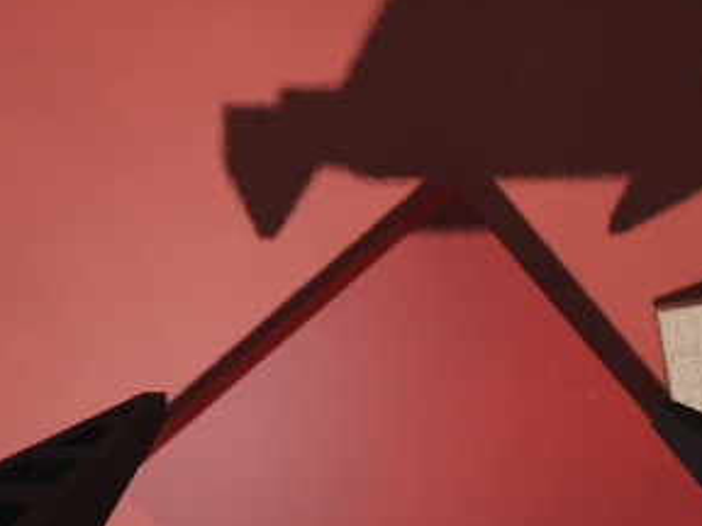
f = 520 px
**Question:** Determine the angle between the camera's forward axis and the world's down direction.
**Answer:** 12°

